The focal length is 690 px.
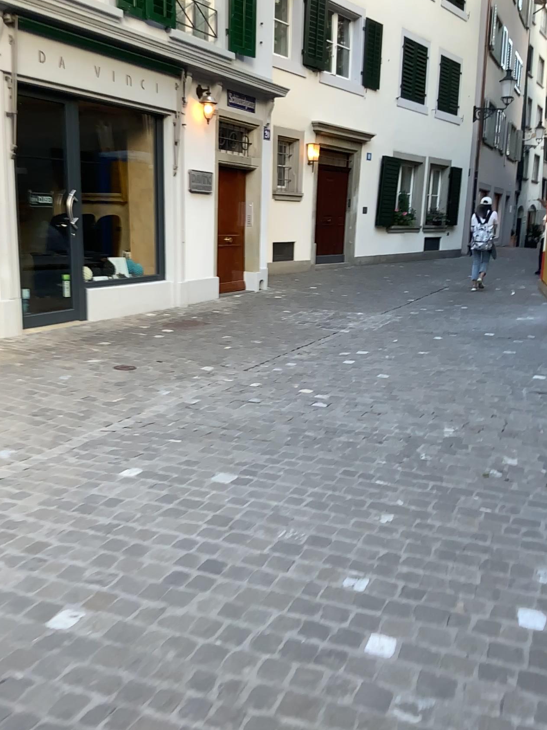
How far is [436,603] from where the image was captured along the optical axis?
231 cm

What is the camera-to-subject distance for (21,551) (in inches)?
107

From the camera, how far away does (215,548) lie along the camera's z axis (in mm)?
2708

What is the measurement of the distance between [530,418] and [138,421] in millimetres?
2483

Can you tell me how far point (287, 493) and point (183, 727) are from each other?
1520mm

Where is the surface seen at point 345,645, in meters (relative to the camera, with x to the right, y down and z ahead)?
(0.22, 0.85, 2.10)

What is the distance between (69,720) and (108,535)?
3.47ft

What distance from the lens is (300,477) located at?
344 centimetres

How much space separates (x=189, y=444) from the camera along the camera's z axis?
155 inches

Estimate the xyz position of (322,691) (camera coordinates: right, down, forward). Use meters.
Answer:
(0.14, 0.90, 1.91)

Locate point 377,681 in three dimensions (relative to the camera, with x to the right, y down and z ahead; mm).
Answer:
(292, 884, 1942)

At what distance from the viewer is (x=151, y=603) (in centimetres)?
234

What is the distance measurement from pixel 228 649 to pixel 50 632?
57 cm

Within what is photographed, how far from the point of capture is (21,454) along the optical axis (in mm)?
3737

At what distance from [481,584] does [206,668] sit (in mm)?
1014

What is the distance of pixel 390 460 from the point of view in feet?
12.0

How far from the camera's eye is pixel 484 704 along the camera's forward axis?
1842 millimetres
